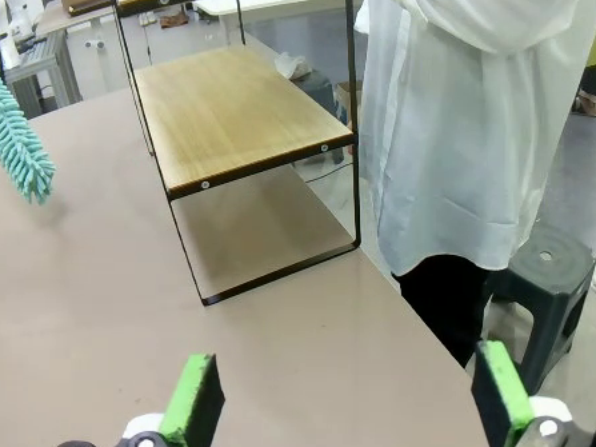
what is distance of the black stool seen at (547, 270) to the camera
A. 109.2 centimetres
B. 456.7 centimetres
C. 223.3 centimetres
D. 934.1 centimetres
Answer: A
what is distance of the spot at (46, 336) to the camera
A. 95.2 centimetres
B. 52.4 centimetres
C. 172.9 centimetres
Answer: B
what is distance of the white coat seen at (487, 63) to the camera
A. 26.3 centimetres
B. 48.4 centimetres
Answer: B
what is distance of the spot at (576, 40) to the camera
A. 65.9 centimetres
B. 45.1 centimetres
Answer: B
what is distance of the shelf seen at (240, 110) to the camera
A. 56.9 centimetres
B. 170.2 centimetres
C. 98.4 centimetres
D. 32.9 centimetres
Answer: A
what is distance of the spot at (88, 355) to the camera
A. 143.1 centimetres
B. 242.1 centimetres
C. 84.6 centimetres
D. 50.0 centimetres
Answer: D
